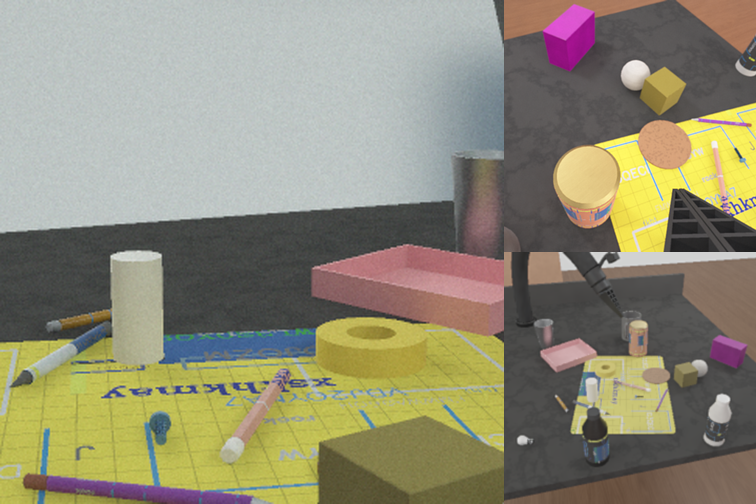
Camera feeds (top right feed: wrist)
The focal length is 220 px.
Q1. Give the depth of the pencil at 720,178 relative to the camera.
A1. Approx. 35.7 cm

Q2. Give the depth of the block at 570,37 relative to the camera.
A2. Approx. 39.8 cm

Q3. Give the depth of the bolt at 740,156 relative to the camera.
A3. Approx. 38.6 cm

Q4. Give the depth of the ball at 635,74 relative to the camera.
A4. Approx. 40.3 cm

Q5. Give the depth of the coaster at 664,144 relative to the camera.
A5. Approx. 38.3 cm

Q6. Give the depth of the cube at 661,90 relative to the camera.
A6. Approx. 38.3 cm

